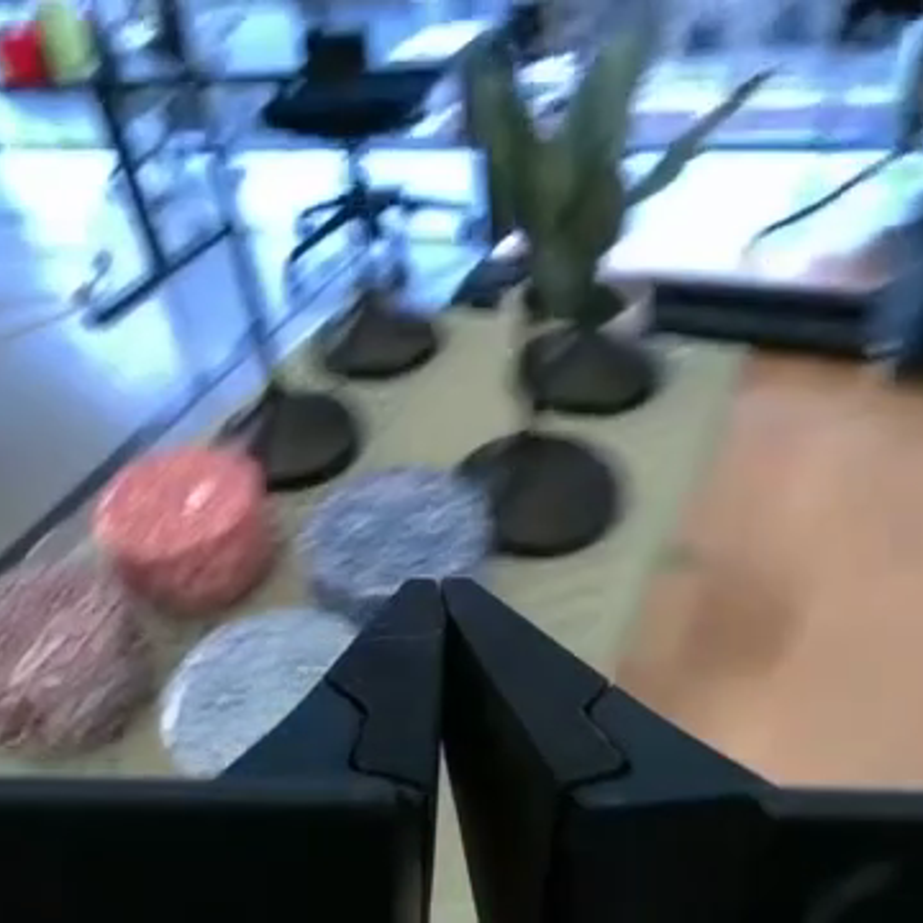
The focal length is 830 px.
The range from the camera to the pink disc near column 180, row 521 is 28.7 cm.
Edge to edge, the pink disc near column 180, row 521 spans 5.8 cm.
